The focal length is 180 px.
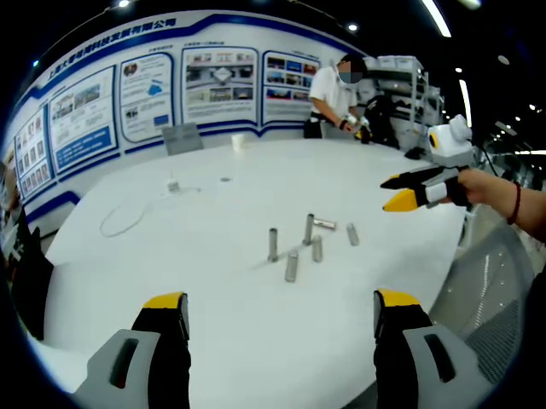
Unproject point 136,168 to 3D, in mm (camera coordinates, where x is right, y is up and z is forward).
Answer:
(-775, 224, 757)

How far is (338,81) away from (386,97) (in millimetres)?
1087

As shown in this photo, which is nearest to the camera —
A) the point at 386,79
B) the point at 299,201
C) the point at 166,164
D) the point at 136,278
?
the point at 136,278

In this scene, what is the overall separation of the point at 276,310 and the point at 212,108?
223.7 cm

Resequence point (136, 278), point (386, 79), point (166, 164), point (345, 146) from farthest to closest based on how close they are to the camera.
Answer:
point (386, 79)
point (345, 146)
point (166, 164)
point (136, 278)

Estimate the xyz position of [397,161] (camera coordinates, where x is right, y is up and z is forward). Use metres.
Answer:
(0.789, 0.312, 0.968)

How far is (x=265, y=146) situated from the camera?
1019 mm

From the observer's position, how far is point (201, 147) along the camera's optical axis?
5.790 feet

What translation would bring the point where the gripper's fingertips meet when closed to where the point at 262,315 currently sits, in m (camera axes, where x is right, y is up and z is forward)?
(-0.022, -0.072, 0.078)

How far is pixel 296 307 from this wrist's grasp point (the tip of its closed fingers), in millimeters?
113

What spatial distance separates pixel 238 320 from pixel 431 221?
52.4 cm

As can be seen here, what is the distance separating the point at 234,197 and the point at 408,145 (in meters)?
2.37

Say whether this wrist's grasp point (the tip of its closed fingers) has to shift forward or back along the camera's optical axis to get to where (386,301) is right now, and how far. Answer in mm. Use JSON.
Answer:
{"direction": "back", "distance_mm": 35}

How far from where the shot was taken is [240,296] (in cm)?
21.7

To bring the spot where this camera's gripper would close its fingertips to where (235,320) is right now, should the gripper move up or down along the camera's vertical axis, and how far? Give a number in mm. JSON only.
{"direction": "down", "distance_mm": 77}

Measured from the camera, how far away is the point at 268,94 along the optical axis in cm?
205.3

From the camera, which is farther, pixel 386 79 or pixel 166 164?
pixel 386 79

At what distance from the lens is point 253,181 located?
54.9 cm

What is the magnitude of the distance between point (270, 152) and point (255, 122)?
1577mm

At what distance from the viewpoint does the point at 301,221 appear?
0.37 metres

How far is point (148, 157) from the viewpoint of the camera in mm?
1699

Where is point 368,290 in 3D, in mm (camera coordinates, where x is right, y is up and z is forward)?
(132, -118, 219)

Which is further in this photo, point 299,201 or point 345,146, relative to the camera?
point 345,146

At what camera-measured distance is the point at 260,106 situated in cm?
211.1

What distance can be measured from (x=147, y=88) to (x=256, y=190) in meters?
2.06

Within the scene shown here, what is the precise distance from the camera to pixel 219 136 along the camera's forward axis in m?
2.06

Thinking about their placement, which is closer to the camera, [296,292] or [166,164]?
[296,292]
